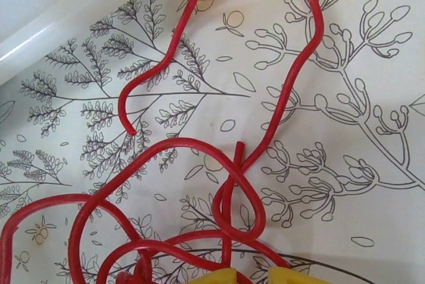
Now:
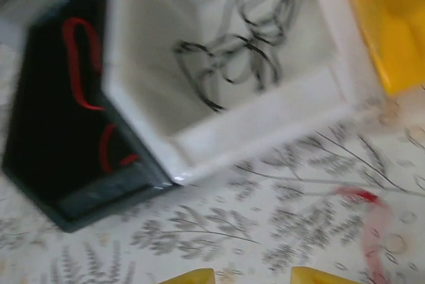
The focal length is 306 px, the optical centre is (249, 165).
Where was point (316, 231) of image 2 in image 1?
[131, 158]
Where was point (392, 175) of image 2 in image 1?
[210, 76]
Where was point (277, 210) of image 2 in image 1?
[87, 141]
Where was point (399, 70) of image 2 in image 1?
out of view
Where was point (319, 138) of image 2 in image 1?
[126, 39]
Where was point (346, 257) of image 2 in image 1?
[165, 185]
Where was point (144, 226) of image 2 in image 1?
out of view
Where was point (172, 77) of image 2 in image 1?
out of view
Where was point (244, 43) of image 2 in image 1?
out of view
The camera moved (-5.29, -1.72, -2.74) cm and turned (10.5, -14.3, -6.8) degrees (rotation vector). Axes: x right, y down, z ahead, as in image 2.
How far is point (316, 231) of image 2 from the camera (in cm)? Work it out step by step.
Match in image 1: (131, 158)
Lens distortion: small
Corrected for the turn = (131, 158) rotated by (-10.5, 14.3, 6.8) degrees = (210, 204)
Disparity in x = 210 - 316 = -106 px
Pixels from centre = 210 - 249 = -39 px
Depth = (focal length × move right - pixels from centre × move ahead) / disparity = (306 × (-5.29) - (-39) × (-2.74)) / (-106) = (-1618.74 - 106.86) / (-106) = -1725.6 / (-106) = 16.3 cm
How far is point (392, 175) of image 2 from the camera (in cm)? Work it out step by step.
Match in image 1: (210, 76)
Lens distortion: small
Corrected for the turn = (210, 76) rotated by (-10.5, 14.3, 6.8) degrees = (294, 135)
Disparity in x = 294 - 392 = -98 px
Pixels from centre = 294 - 249 = 45 px
Depth = (focal length × move right - pixels from centre × move ahead) / disparity = (306 × (-5.29) - 45 × (-2.74)) / (-98) = (-1618.74 - (-123.3)) / (-98) = -1495.44 / (-98) = 15.3 cm
